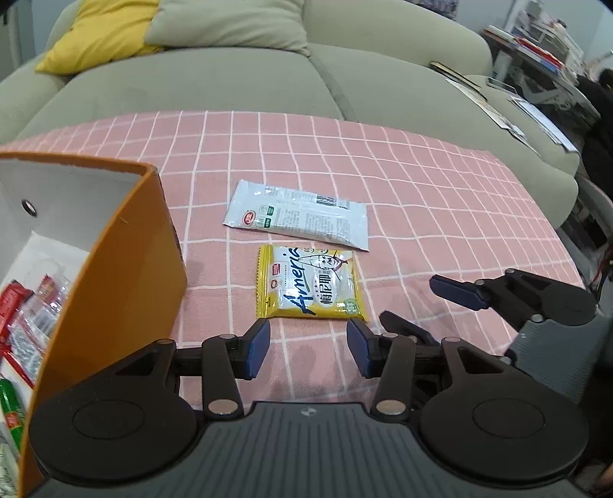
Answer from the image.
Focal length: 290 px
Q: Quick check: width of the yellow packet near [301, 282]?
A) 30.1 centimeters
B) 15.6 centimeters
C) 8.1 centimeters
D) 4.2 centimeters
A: C)
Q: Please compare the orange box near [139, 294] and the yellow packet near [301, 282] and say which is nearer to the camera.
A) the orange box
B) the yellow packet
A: A)
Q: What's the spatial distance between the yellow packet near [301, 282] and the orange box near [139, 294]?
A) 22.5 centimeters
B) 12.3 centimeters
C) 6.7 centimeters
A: B)
